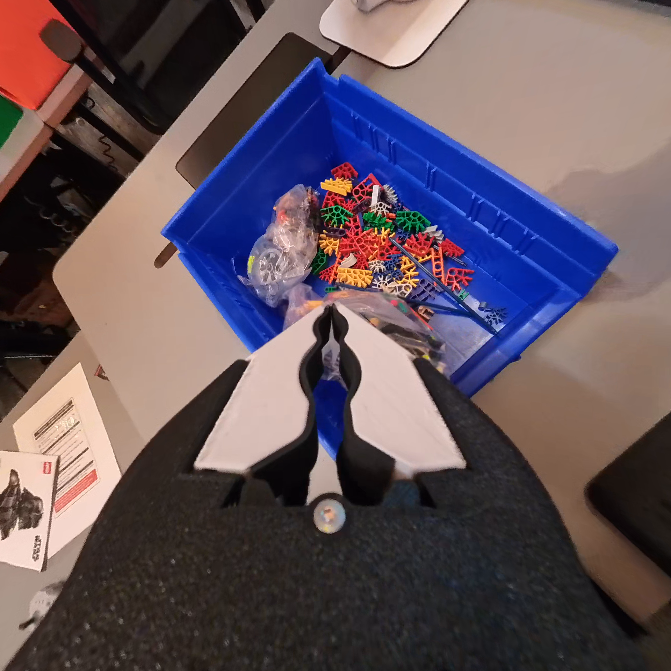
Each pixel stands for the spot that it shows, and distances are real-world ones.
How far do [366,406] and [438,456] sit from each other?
0.85 inches

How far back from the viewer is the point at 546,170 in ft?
0.903

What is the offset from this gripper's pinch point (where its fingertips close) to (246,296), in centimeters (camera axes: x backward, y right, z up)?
(-14.0, -9.2, 2.5)

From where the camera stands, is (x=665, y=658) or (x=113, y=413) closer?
(x=665, y=658)

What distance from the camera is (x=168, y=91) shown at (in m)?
1.053

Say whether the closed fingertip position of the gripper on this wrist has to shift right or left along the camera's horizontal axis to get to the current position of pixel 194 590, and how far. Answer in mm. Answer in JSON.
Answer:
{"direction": "left", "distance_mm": 21}

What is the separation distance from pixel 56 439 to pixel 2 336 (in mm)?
1963

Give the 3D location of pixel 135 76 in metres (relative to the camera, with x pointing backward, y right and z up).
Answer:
(-0.964, -0.684, 0.888)

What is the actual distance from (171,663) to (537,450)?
28.8 cm

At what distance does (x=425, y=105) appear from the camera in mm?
322

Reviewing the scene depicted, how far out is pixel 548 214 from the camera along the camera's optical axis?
17.8 centimetres

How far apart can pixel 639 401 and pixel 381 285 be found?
0.766 feet

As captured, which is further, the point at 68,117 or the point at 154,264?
the point at 68,117

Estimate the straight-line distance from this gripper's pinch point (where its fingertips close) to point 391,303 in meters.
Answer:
0.057

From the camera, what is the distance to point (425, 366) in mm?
92

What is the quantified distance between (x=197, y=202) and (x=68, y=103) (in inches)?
55.93

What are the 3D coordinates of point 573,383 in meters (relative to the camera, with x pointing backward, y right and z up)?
(-0.242, 0.204, -0.041)

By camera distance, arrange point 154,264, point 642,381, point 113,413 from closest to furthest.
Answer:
point 642,381, point 154,264, point 113,413

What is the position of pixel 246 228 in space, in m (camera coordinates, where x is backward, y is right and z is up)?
(-0.318, -0.101, 0.121)

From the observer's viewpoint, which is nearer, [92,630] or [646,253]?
[92,630]

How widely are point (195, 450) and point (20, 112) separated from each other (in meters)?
1.864

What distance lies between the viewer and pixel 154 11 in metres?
0.891

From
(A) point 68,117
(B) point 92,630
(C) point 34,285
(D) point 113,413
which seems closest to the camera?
(B) point 92,630

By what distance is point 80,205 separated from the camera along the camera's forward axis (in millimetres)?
1860

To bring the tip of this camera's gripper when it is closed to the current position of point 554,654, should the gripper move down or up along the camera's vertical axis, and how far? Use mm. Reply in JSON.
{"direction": "down", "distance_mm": 58}

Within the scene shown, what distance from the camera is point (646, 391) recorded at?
0.227 m

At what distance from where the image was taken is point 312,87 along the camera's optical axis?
25.9 centimetres
